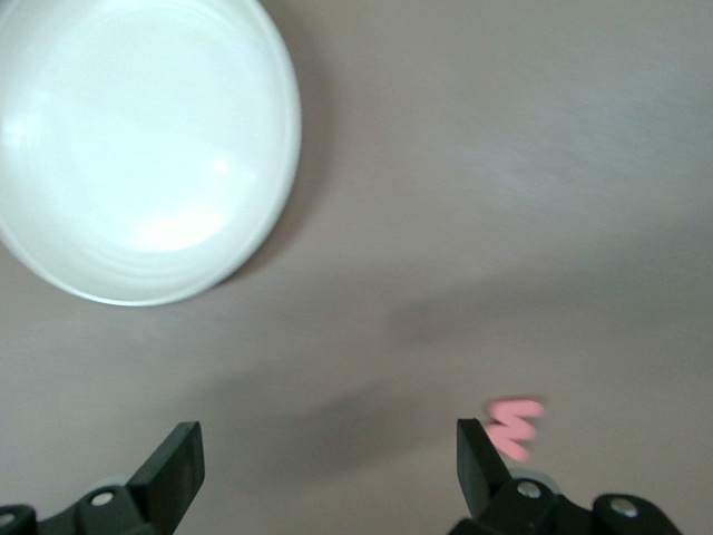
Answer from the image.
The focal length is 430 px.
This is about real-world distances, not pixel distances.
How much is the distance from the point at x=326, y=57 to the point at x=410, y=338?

0.167 metres

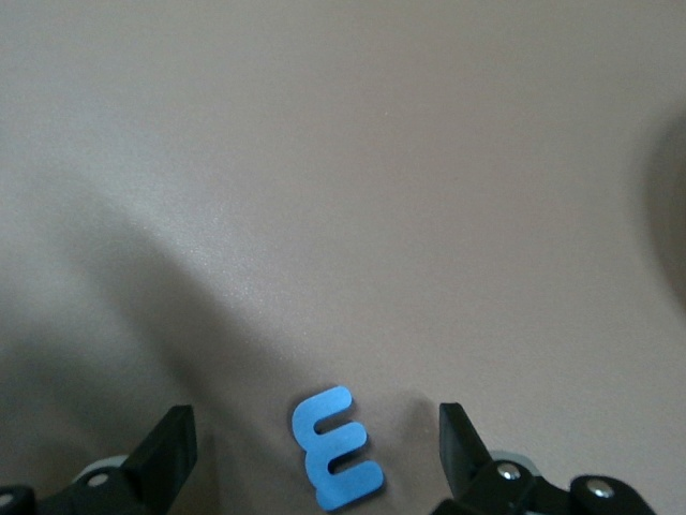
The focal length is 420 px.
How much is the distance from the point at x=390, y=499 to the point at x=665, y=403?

0.112 metres

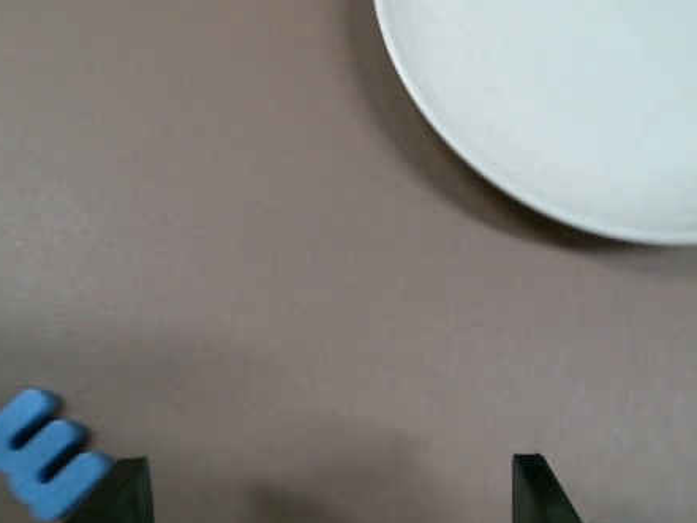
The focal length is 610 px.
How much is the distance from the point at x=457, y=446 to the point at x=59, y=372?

0.135 metres

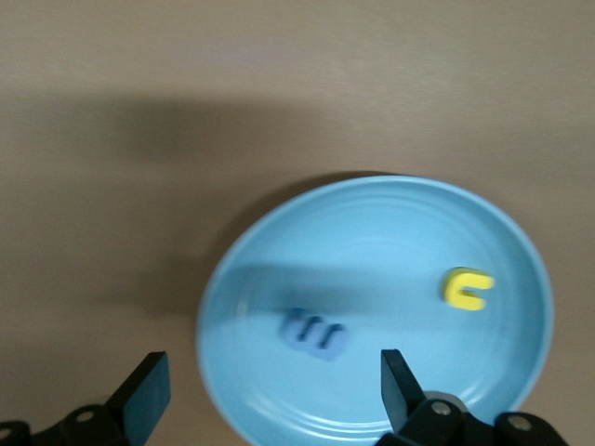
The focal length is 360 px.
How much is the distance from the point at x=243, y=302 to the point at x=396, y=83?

0.145 metres

